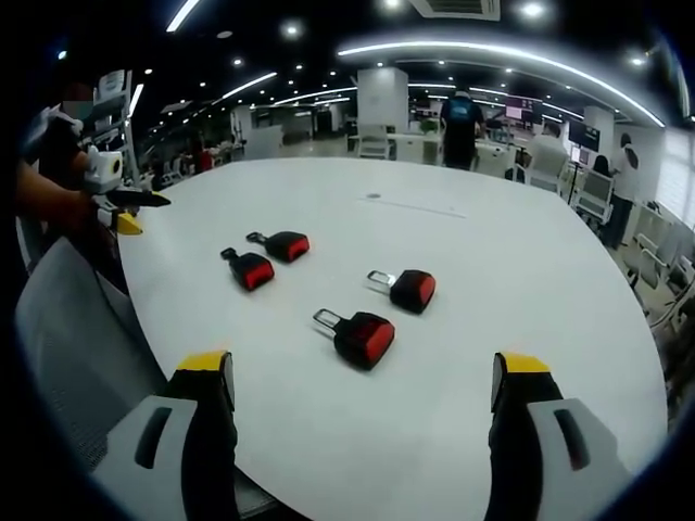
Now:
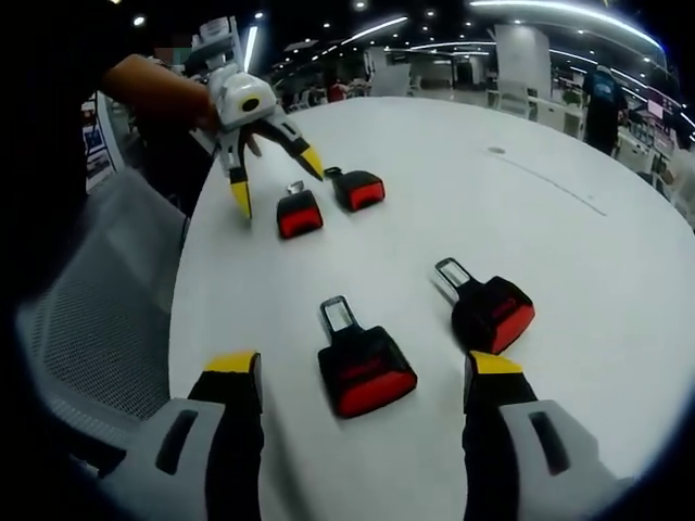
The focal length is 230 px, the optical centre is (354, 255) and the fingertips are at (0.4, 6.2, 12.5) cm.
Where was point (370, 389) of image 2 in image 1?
[376, 339]
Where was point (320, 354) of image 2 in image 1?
[335, 339]
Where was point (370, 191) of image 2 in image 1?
[300, 245]
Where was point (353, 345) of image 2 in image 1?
[352, 324]
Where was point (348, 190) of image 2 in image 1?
[284, 246]
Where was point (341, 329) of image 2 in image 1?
[334, 326]
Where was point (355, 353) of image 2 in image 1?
[355, 327]
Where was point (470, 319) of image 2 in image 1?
[403, 292]
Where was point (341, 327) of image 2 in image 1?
[336, 322]
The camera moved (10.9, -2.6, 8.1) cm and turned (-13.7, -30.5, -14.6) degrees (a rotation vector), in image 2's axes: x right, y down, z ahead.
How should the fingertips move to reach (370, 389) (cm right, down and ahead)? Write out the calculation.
Same point in image 1: (376, 339)
Lens distortion: large, but it mostly cancels out here
With the camera's turn undone = (376, 339) rotated by (13.7, 30.5, 14.6) degrees = (493, 310)
Shift in x = 493 - 370 = 123 px
Pixels from centre = 493 - 354 = 139 px
Depth = (focal length × move right - pixels from centre × move ahead) / shift = (230 × 10.9 - 139 × 8.1) / 123 = (2507 - 1125.9) / 123 = 1381.1 / 123 = 11.2 cm
Right of the camera ≈ 0.9 cm
Down from the camera ≈ 7.4 cm
Offset = (right, down, depth) - fingertips = (0.9, 7.4, 11.2) - (0.4, 6.2, 12.5) = (0.5, 1.2, -1.3) cm
Would the fingertips close on that exact spot? maybe
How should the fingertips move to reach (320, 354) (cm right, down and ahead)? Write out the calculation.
Same point in image 1: (335, 339)
Lens distortion: small
With the camera's turn undone = (335, 339) rotated by (13.7, 30.5, 14.6) degrees = (446, 293)
Shift in x = 446 - 320 = 126 px
Pixels from centre = 446 - 354 = 92 px
Depth = (focal length × move right - pixels from centre × move ahead) / shift = (230 × 10.9 - 92 × 8.1) / 126 = (2507 - 745.2) / 126 = 1761.8 / 126 = 14.0 cm
Right of the camera ≈ -2.2 cm
Down from the camera ≈ 6.5 cm
Offset = (right, down, depth) - fingertips = (-2.2, 6.5, 14.0) - (0.4, 6.2, 12.5) = (-2.6, 0.3, 1.5) cm
Would the fingertips close on that exact spot? maybe
